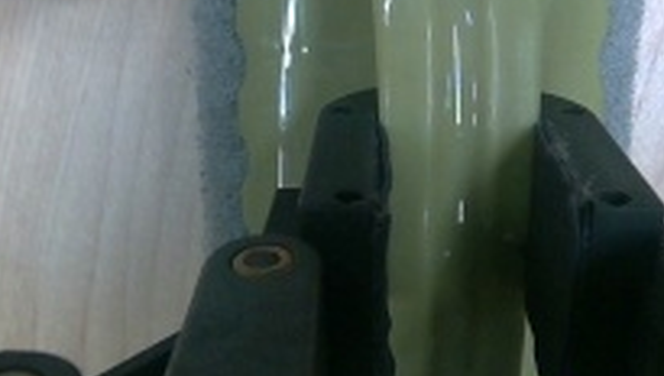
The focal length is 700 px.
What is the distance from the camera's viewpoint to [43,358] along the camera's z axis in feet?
0.219

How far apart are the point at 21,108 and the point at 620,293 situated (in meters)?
0.151

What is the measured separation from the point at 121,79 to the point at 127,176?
0.024 metres

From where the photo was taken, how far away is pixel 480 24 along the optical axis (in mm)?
91

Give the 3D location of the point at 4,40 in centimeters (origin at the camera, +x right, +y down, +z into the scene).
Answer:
(-7.9, -3.6, 17.2)

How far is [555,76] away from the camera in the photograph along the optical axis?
4.40 inches

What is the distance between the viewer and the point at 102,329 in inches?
7.53

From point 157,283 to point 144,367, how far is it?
117 millimetres

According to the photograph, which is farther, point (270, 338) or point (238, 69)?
point (238, 69)

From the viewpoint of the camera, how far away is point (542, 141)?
90mm

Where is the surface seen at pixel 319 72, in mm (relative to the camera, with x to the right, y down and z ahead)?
(-2, -19, 112)

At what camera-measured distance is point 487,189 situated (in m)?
0.094

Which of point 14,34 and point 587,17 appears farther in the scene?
point 14,34

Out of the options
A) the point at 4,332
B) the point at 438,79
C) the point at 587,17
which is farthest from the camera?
the point at 4,332

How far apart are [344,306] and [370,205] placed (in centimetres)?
1.2

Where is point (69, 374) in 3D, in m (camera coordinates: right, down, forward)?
(-0.023, 0.016, 0.065)

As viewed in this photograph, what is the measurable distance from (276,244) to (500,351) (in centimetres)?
3.9

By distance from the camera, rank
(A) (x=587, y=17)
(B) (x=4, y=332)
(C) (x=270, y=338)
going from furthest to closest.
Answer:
(B) (x=4, y=332), (A) (x=587, y=17), (C) (x=270, y=338)

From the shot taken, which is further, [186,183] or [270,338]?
[186,183]

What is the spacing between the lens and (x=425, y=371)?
0.096m

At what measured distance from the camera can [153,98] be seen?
172 millimetres

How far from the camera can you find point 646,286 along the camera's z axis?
7.5cm

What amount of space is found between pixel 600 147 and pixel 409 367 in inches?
1.52
